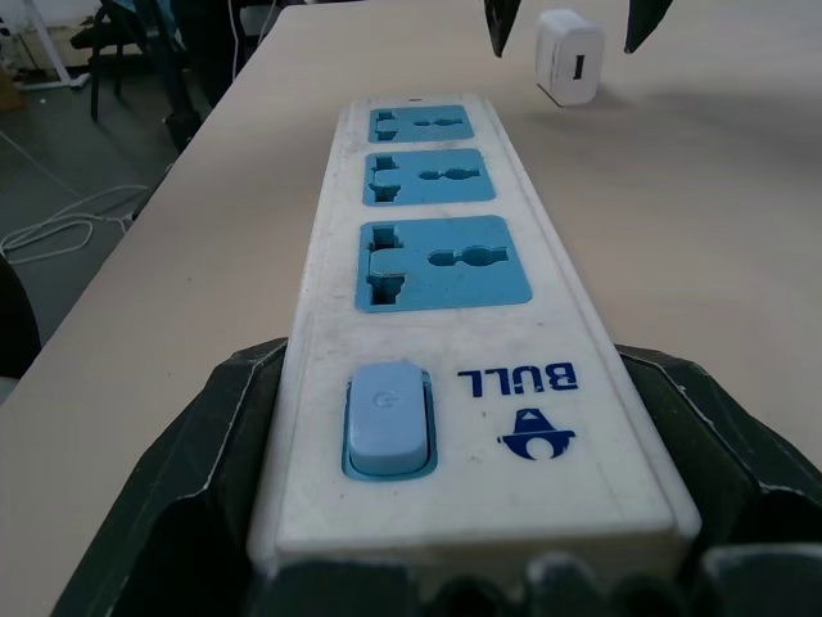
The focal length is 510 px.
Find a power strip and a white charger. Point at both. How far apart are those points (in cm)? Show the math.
Power strip: at (464, 429), depth: about 6.9 cm
White charger: at (569, 39), depth: about 26.4 cm
Offset in the image plane: about 17.7 cm
Depth offset = 26.4 - 6.9 = 19.5 cm
Total distance = sqrt(offset in the image plane^2 + depth offset^2) = sqrt(17.7^2 + 19.5^2) = 26.3 cm
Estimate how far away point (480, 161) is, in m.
0.143
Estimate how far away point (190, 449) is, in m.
0.062
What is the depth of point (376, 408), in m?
0.069
